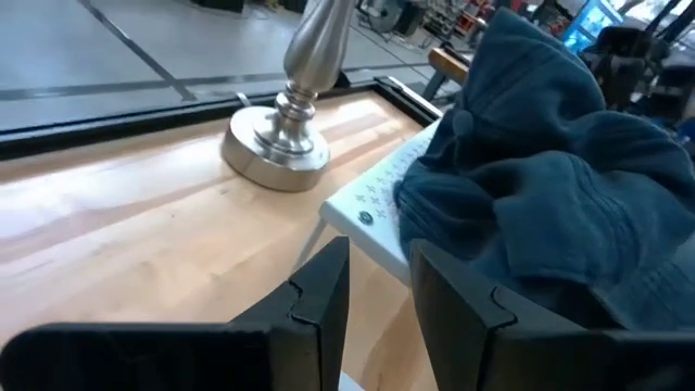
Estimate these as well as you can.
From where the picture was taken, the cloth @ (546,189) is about 16.1 centimetres away.
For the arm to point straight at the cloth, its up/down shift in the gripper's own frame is 0.5 centimetres up.
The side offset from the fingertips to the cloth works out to 8.0 centimetres right.
